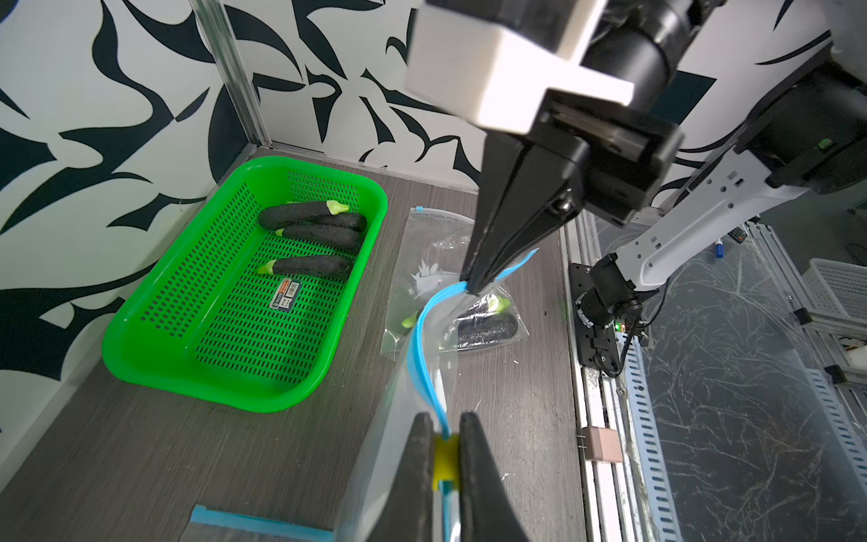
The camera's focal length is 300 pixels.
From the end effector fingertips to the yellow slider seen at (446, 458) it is 1.3 centimetres.
